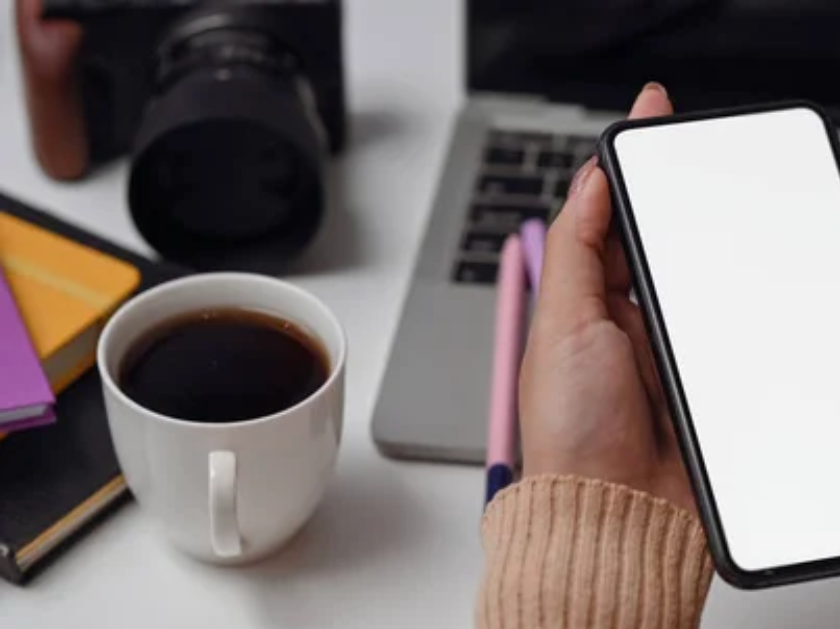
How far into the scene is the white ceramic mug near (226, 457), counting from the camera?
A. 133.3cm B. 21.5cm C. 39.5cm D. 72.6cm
D.
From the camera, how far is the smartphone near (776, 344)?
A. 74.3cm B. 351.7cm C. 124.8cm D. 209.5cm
A.
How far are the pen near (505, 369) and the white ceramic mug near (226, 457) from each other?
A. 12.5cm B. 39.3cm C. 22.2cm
A.
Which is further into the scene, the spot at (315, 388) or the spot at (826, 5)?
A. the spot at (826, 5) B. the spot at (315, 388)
A.
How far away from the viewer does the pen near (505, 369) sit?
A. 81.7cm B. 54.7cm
A.
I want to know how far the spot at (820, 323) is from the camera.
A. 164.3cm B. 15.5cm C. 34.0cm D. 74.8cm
D.
